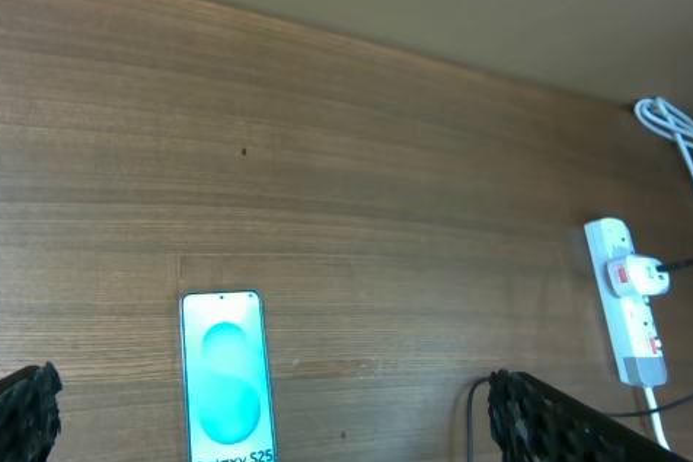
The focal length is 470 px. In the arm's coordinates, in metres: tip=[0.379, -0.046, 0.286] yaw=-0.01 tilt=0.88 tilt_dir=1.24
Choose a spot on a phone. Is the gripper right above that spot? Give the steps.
Phone: at (227, 379)
Spot straight below the gripper: (138, 398)
Error right in the image ≈ 0.067 m
Error up in the image ≈ 0.016 m
Image right, in the arm's axes = (cos(yaw), sin(yaw)) = (cos(-0.01), sin(-0.01)) = (1.000, -0.010)
Image up, in the arm's axes = (-sin(yaw), cos(yaw)) = (0.010, 1.000)
Move = error right * image right + error up * image up = 0.067 * (1.000, -0.010) + 0.016 * (0.010, 1.000) = (0.067, 0.015) m
Target = tip + move = (0.379, -0.046) + (0.067, 0.015) = (0.446, -0.031) m
Length of the move = sqrt(0.067^2 + 0.015^2) = 0.069 m
Lined up (within 0.02 m)? 0.069 >= 0.02, so no
